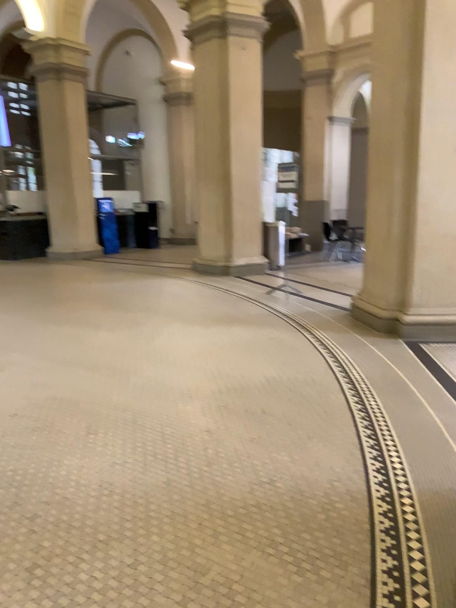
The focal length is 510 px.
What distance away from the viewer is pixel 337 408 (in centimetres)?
332

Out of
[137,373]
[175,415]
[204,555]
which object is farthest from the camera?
[137,373]

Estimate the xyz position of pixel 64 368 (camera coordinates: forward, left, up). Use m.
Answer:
(4.16, 1.35, -0.54)

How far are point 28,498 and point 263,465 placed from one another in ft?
3.80

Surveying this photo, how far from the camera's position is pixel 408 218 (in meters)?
4.78

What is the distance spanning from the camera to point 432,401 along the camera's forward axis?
134 inches

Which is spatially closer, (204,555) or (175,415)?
(204,555)

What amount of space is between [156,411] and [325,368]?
4.80 ft

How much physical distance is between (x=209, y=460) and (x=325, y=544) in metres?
0.83

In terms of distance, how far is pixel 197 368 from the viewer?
4121mm

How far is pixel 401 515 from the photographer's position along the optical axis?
2.21 metres

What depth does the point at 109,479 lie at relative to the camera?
254 cm

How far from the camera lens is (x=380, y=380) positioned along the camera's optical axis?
380cm

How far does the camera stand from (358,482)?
97.3 inches

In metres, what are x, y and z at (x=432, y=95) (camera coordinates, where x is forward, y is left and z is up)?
(4.54, -1.82, 1.86)

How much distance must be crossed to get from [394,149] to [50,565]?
4462 mm

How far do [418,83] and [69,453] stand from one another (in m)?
4.19

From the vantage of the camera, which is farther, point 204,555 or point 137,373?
point 137,373

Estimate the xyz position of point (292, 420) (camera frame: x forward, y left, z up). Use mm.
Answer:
(3164, -395, -738)

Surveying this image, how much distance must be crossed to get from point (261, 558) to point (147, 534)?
19.4 inches

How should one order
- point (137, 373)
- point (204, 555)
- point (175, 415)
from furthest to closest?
1. point (137, 373)
2. point (175, 415)
3. point (204, 555)

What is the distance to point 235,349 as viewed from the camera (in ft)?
15.0
